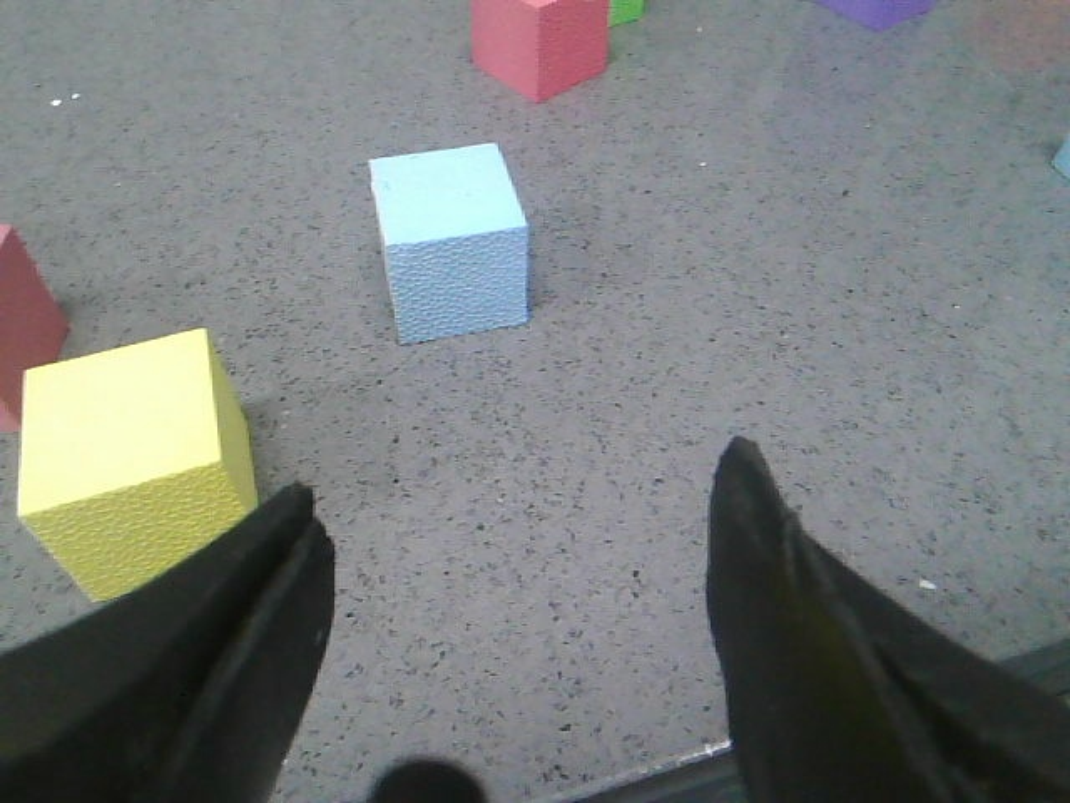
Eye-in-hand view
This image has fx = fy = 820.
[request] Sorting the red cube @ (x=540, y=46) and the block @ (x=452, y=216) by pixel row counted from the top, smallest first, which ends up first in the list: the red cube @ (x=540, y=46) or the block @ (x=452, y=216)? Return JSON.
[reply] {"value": "the red cube"}
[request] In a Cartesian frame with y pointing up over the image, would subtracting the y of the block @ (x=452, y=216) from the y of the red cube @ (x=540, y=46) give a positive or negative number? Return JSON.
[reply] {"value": "positive"}
